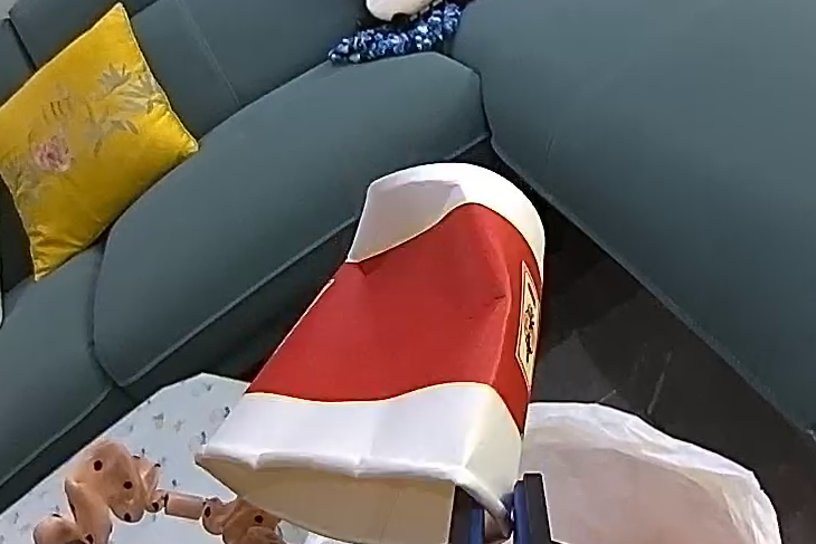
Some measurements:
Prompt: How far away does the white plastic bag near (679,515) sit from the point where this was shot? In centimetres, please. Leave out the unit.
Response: 35.5

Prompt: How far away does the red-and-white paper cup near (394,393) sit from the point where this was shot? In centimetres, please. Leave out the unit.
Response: 13.0

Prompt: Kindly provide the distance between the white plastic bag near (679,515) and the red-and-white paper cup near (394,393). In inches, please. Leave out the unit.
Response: 10.5

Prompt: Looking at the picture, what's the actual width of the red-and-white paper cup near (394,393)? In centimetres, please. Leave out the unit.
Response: 8.4

